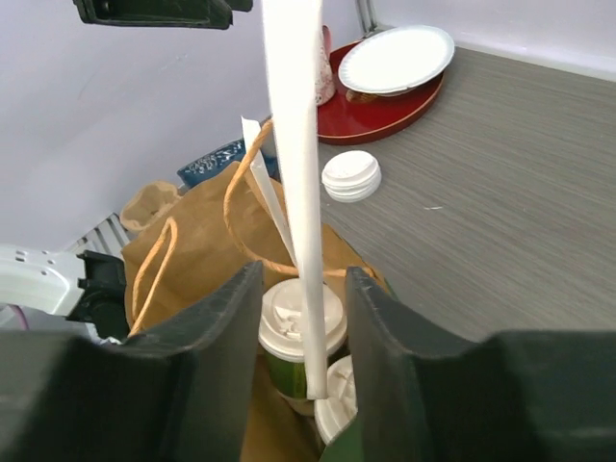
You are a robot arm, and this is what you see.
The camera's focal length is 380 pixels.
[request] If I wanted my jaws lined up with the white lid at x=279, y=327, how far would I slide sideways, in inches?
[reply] 1.0 inches to the left
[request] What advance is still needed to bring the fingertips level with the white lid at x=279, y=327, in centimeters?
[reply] 6.8 centimeters
